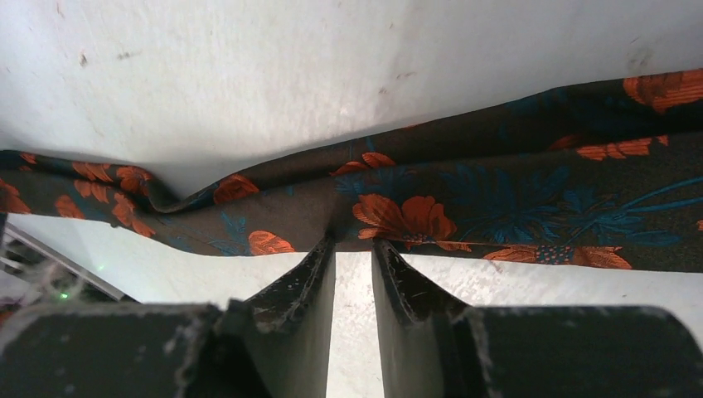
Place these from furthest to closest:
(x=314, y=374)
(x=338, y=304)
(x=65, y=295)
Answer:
(x=65, y=295)
(x=338, y=304)
(x=314, y=374)

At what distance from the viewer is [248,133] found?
147 mm

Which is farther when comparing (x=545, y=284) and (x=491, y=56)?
(x=545, y=284)

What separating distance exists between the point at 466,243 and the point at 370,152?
1.75 inches

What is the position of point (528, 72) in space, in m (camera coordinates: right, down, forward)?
(0.045, -0.033, 0.092)

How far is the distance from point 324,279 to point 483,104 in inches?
2.87

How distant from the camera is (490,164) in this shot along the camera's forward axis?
10.1cm

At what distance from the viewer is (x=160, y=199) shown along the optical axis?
19.4cm

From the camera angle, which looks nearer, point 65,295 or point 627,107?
point 627,107

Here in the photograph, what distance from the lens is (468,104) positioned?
10.3cm

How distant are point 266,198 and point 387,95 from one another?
70 mm

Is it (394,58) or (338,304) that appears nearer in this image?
(394,58)

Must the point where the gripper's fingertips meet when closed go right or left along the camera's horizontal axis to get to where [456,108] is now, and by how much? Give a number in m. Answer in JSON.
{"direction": "right", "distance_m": 0.031}

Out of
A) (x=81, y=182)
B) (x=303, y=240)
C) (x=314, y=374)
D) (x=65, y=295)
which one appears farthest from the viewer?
(x=65, y=295)

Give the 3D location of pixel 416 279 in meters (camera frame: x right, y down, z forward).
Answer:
(0.016, 0.021, 0.095)

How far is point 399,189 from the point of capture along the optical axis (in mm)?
119

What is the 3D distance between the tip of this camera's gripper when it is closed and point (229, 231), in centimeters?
6.6

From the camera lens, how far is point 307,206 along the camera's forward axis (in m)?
0.143

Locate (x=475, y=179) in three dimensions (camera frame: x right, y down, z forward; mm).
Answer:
(36, -6, 105)

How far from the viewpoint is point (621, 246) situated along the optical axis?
9.9cm

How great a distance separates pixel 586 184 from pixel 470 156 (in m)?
0.031

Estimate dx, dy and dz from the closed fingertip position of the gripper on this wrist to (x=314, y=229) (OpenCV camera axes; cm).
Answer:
(-1.6, -0.5, 0.0)

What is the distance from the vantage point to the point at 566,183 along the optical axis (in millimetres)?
94

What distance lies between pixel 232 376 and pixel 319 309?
0.066m

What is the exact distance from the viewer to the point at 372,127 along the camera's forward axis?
0.121 m

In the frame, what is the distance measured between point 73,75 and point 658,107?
0.233m

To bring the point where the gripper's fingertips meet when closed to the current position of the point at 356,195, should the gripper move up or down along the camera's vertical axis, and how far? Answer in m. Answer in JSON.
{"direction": "up", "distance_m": 0.019}
